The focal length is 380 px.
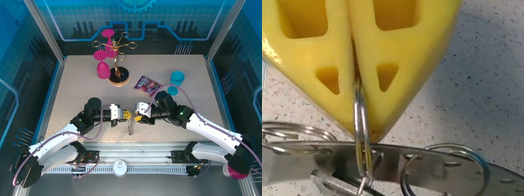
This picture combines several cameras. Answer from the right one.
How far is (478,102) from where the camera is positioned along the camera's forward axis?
35.5 centimetres

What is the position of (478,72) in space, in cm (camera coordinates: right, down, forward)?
(8.4, -2.5, 37.2)

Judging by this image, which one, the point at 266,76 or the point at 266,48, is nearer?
the point at 266,48

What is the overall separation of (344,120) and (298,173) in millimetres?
36

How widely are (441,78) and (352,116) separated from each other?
28.8 cm

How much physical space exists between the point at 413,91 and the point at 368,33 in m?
0.016

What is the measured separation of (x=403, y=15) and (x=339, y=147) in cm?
3.9

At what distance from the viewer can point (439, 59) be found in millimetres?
87

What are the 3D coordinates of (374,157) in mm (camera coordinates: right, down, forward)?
(-5, 15, 97)

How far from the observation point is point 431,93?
0.352 m

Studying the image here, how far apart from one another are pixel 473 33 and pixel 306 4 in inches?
13.17

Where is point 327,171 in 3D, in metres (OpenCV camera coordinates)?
(-0.019, 0.021, 0.107)

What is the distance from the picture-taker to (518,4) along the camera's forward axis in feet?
1.398

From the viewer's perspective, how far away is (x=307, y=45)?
7.8 cm

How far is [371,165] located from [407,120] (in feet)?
0.797

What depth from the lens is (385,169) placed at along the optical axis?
0.340 feet

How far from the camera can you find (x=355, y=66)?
81 mm

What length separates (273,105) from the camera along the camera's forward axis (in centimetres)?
32.1

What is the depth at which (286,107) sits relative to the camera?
0.323 m
